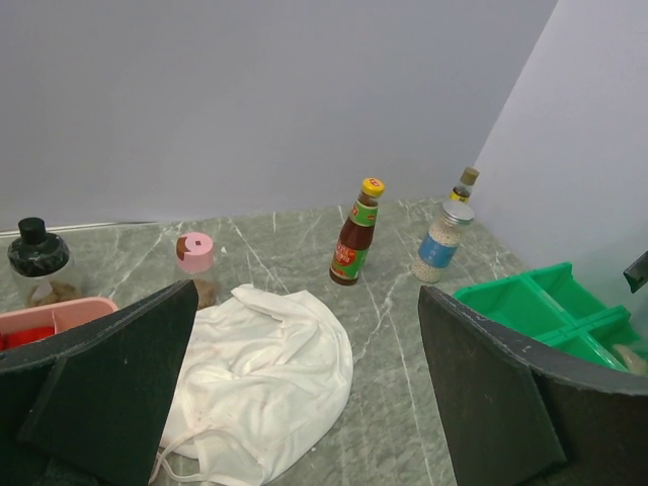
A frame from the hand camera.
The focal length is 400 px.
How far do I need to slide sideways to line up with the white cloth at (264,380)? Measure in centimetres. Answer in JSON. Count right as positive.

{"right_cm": -6.6}

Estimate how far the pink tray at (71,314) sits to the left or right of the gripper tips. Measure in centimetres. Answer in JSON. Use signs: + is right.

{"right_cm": -28.4}

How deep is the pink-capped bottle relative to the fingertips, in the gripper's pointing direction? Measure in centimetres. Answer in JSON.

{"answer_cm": 24.6}

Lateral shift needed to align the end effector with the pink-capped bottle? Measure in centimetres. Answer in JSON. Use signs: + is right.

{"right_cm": -16.6}

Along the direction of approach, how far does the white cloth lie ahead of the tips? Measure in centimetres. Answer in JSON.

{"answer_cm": 9.8}

